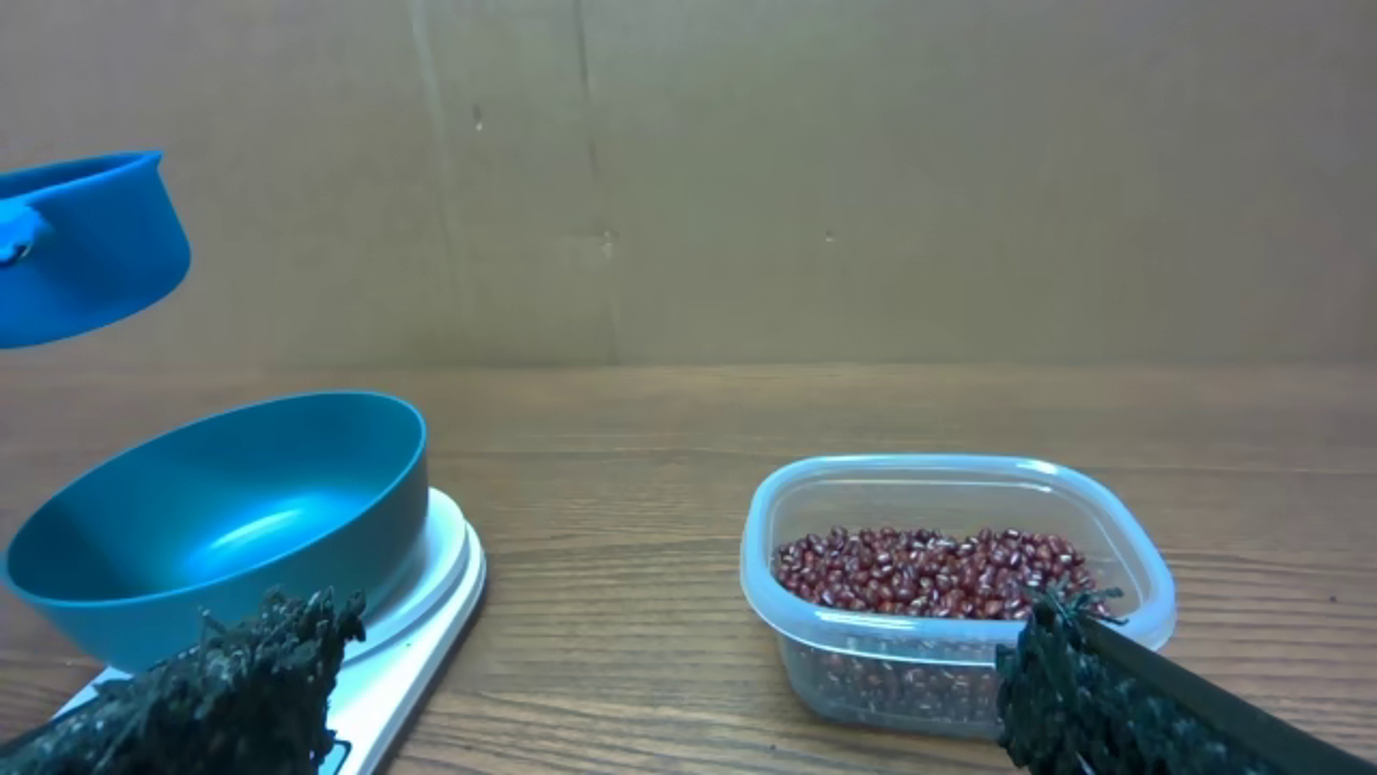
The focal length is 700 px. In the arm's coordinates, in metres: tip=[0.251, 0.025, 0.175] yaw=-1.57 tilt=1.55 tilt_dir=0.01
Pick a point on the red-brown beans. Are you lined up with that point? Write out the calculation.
Red-brown beans: at (926, 571)
Spot straight below the gripper: below the image
Error right in the image ~ 0.094 m
Error up in the image ~ 0.168 m
Image right, in the arm's axes = (cos(yaw), sin(yaw)) = (cos(-1.57), sin(-1.57)) = (0.001, -1.000)
Image up, in the arm's axes = (-sin(yaw), cos(yaw)) = (1.000, 0.001)
Move = error right * image right + error up * image up = 0.094 * (0.001, -1.000) + 0.168 * (1.000, 0.001) = (0.168, -0.094) m
New position = tip + move = (0.251, 0.025) + (0.168, -0.094) = (0.419, -0.069) m
Distance to move = sqrt(0.168**2 + (-0.094)**2) = 0.193 m
Lined up (within 0.02 m)? 0.193 >= 0.02, so no
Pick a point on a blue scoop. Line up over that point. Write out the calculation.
Blue scoop: at (87, 246)
Spot straight below the gripper: below the image
Error right in the image ~ -0.196 m
Error up in the image ~ 0.151 m
Image right, in the arm's axes = (cos(yaw), sin(yaw)) = (cos(-1.57), sin(-1.57)) = (0.001, -1.000)
Image up, in the arm's axes = (-sin(yaw), cos(yaw)) = (1.000, 0.001)
Move = error right * image right + error up * image up = -0.196 * (0.001, -1.000) + 0.151 * (1.000, 0.001) = (0.151, 0.196) m
New position = tip + move = (0.251, 0.025) + (0.151, 0.196) = (0.402, 0.221) m
Distance to move = sqrt(0.151**2 + 0.196**2) = 0.247 m
Lined up already (within 0.02 m)? 0.247 >= 0.02, so no
